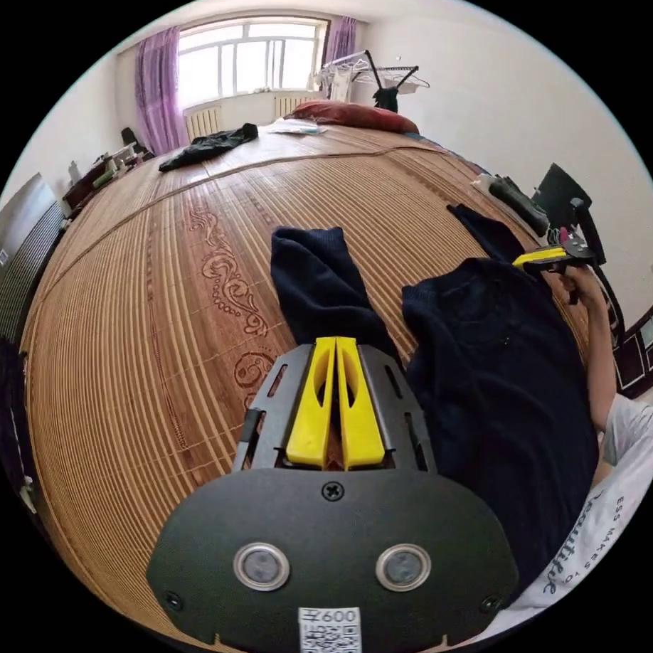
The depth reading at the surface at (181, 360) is 20.7 centimeters.
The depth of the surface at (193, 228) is 31.6 centimeters.
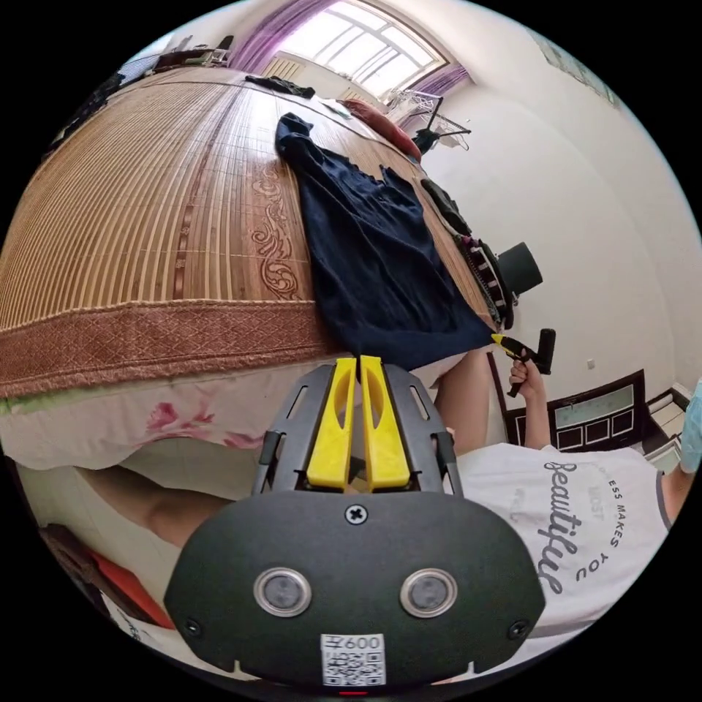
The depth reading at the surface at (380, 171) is 74.2 centimeters.
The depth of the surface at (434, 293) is 54.5 centimeters.
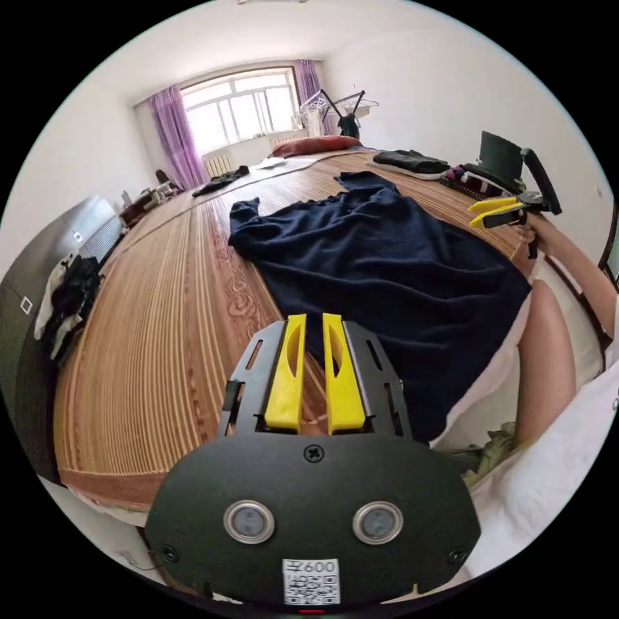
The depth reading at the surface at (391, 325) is 28.4 centimeters.
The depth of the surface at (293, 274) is 35.2 centimeters.
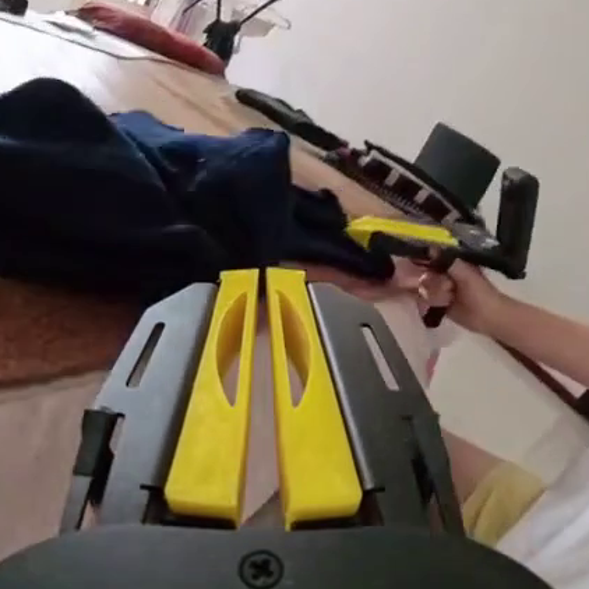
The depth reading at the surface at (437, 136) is 323.9 centimeters.
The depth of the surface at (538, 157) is 305.8 centimeters.
